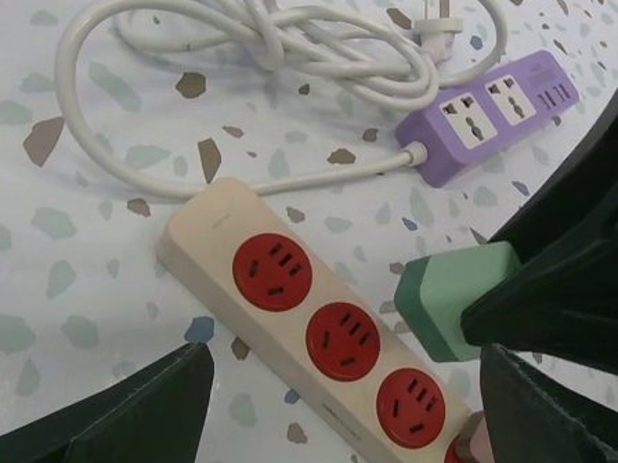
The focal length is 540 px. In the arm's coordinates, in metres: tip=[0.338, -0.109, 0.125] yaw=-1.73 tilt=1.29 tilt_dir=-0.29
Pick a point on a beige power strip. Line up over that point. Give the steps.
Beige power strip: pixel (228, 248)
Going straight down, the gripper lands at: (240, 414)
Gap right in the picture ≈ -0.020 m
Gap up in the picture ≈ 0.065 m
Picture right, in the arm's axes = (cos(yaw), sin(yaw)) = (cos(-1.73), sin(-1.73)) = (-0.159, -0.987)
Picture up, in the arm's axes = (-sin(yaw), cos(yaw)) = (0.987, -0.159)
Move = gap right × picture right + gap up × picture up = -0.020 × (-0.159, -0.987) + 0.065 × (0.987, -0.159) = (0.067, 0.009) m
New position = tip + move = (0.338, -0.109) + (0.067, 0.009) = (0.405, -0.100) m
Length of the move = √(0.067² + 0.009²) = 0.068 m
Lined up already (within 0.02 m)? 0.068 ≥ 0.02, so no
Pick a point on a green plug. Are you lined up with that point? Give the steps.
Green plug: pixel (440, 284)
Going straight down, the gripper lands at: (240, 414)
Gap right in the picture ≈ 0.046 m
Gap up in the picture ≈ 0.037 m
Picture right, in the arm's axes = (cos(yaw), sin(yaw)) = (cos(-1.73), sin(-1.73)) = (-0.159, -0.987)
Picture up, in the arm's axes = (-sin(yaw), cos(yaw)) = (0.987, -0.159)
Move = gap right × picture right + gap up × picture up = 0.046 × (-0.159, -0.987) + 0.037 × (0.987, -0.159) = (0.029, -0.051) m
New position = tip + move = (0.338, -0.109) + (0.029, -0.051) = (0.367, -0.160) m
Length of the move = √(0.029² + (-0.051)²) = 0.059 m
Lined up (within 0.02 m)? 0.059 ≥ 0.02, so no
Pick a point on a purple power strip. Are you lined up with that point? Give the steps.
Purple power strip: pixel (473, 120)
Going straight down, the gripper lands at: (240, 414)
Gap right in the picture ≈ 0.121 m
Gap up in the picture ≈ 0.185 m
Picture right, in the arm's axes = (cos(yaw), sin(yaw)) = (cos(-1.73), sin(-1.73)) = (-0.159, -0.987)
Picture up, in the arm's axes = (-sin(yaw), cos(yaw)) = (0.987, -0.159)
Move = gap right × picture right + gap up × picture up = 0.121 × (-0.159, -0.987) + 0.185 × (0.987, -0.159) = (0.163, -0.149) m
New position = tip + move = (0.338, -0.109) + (0.163, -0.149) = (0.501, -0.258) m
Length of the move = √(0.163² + (-0.149)²) = 0.221 m
Lined up (within 0.02 m)? 0.221 ≥ 0.02, so no
